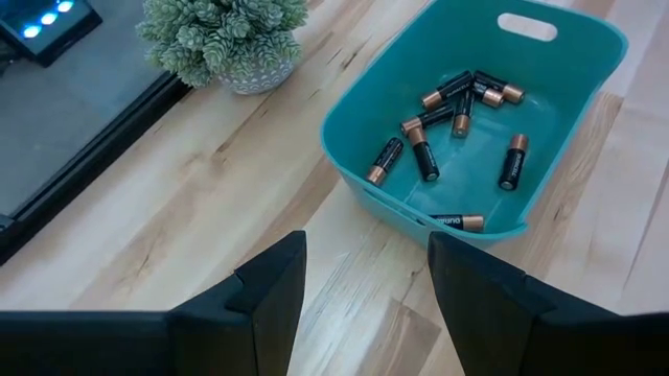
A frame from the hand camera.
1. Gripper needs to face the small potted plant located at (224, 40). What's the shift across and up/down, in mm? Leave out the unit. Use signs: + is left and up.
[+105, +78]
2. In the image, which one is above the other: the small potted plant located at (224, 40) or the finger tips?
The small potted plant located at (224, 40)
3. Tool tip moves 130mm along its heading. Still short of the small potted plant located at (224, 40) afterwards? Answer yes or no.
Yes
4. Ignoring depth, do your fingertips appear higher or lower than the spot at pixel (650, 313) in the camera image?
Higher
